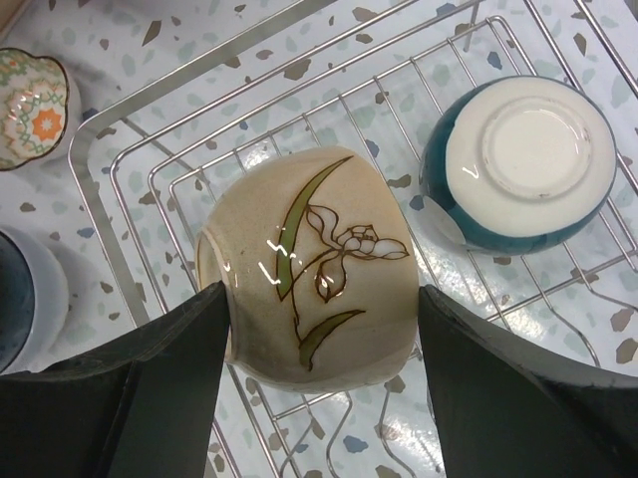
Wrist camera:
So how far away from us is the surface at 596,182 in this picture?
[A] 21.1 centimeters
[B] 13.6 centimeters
[A]
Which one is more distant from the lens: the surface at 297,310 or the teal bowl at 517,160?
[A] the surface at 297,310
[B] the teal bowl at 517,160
[B]
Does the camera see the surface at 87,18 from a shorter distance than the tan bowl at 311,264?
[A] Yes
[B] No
[B]
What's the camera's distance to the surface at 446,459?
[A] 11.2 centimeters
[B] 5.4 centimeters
[A]
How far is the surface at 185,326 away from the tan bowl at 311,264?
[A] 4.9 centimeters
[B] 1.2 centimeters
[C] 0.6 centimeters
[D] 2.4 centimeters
[A]
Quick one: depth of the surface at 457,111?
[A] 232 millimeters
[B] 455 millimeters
[A]
